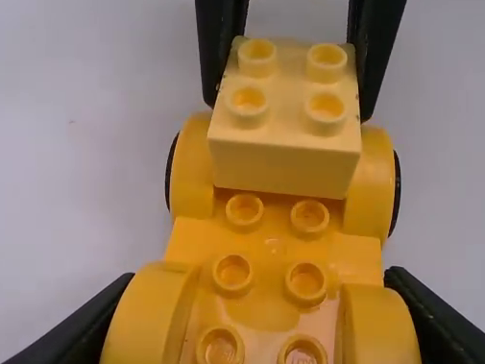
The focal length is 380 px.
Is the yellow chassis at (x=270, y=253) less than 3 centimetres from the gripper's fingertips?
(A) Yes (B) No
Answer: A
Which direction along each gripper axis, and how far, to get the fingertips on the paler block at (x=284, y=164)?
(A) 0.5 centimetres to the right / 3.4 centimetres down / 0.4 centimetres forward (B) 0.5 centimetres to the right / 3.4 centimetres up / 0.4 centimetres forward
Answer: B
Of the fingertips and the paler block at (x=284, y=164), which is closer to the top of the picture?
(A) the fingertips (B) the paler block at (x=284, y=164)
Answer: B
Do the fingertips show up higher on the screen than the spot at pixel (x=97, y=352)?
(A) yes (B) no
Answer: A
